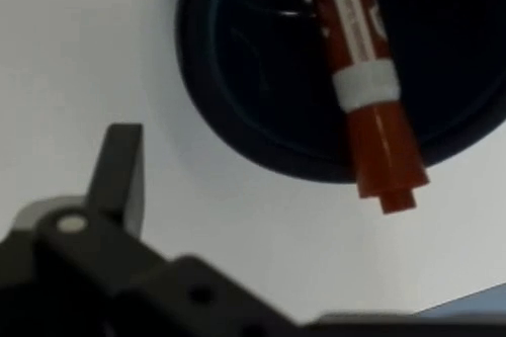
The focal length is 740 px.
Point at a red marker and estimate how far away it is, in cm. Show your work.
Position in the image: (356, 5)
Edge pixels: (327, 55), (387, 37)
Size in pixels = √((387 − 327)² + (55 − 37)²) = 63 px
Physical size ≈ 1.6 cm
Distance = focal length × physical size / size in pixels = 740 × 1.6 / 63 = 18.8 cm
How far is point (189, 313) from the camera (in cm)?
8.8
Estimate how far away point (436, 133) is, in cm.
20.3
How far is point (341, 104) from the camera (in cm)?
20.0
